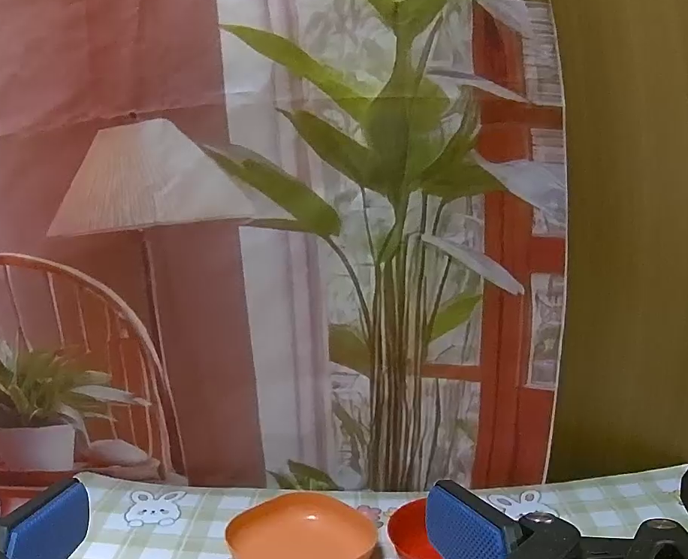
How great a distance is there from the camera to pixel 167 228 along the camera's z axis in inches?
23.41

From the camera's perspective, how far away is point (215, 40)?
0.552 m

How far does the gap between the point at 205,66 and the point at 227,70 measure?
0.024m

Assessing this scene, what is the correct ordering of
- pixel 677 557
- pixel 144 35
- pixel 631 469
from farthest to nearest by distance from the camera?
pixel 631 469 → pixel 144 35 → pixel 677 557

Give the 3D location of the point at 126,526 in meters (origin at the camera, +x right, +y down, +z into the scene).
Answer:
(-0.242, 0.278, 0.566)

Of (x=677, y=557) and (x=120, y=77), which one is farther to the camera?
(x=120, y=77)

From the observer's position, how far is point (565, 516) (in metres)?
0.581

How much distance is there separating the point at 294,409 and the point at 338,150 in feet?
1.008

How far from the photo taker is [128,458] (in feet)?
2.264

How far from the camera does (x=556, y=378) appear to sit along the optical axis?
0.651 meters

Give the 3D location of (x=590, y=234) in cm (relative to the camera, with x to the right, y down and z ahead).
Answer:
(28.8, -5.7, 61.5)

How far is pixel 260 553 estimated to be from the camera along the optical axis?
0.529 meters

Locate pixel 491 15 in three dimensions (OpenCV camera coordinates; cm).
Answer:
(17.1, -29.2, 56.5)

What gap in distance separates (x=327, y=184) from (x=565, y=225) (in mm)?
273

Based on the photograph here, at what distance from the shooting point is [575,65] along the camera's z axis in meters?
0.582

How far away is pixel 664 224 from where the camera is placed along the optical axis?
609mm

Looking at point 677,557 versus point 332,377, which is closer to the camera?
point 677,557

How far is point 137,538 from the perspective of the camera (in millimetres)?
547

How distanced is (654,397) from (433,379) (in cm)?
31.2

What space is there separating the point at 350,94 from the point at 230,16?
15.1 centimetres

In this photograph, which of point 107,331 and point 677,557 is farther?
point 107,331

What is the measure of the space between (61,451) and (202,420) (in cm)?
21.0

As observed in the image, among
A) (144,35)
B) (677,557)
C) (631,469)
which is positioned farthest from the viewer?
(631,469)
